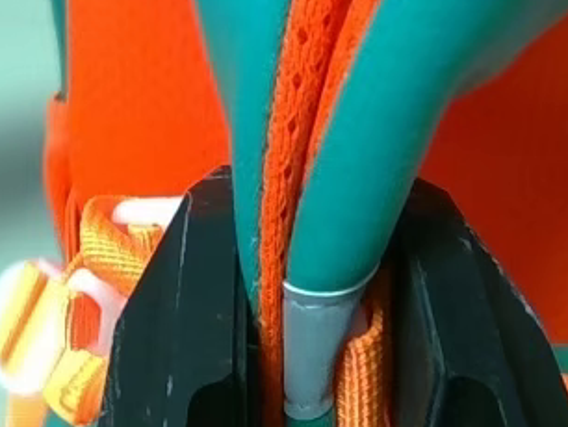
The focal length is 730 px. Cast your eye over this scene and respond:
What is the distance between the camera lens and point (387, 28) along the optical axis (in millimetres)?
79

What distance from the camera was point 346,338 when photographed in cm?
9.8

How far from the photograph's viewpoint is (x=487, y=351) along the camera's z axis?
84 millimetres

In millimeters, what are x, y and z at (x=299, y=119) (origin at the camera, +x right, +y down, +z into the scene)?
(2, -11, 85)

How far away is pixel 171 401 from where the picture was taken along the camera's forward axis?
0.078 metres

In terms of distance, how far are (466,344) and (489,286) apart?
1.1 cm

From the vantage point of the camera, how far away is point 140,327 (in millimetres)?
88

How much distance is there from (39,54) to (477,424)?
454mm

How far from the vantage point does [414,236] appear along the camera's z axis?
101mm

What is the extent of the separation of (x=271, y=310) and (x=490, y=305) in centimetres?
2.6

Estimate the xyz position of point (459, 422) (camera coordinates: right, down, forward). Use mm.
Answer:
(19, 23, 84)

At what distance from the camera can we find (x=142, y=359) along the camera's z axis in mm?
83

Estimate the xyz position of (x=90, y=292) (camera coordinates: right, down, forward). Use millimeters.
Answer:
(-35, 14, 131)

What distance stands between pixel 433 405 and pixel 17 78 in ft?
1.407

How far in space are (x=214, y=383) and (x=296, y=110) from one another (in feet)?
0.104

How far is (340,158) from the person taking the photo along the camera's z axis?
0.273 feet

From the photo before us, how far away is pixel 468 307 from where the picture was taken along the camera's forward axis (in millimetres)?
89
